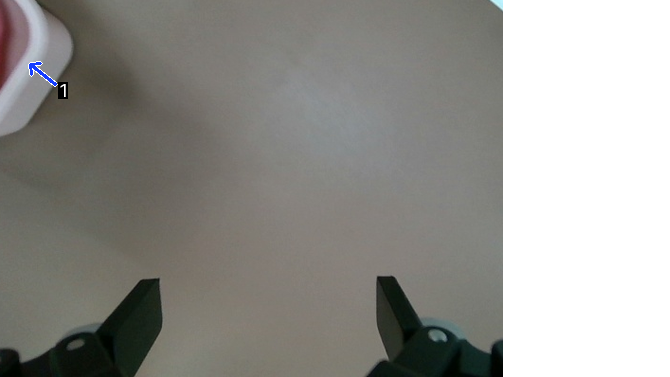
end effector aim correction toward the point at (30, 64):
283 millimetres to the left, 129 millimetres up
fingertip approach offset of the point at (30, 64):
266 millimetres
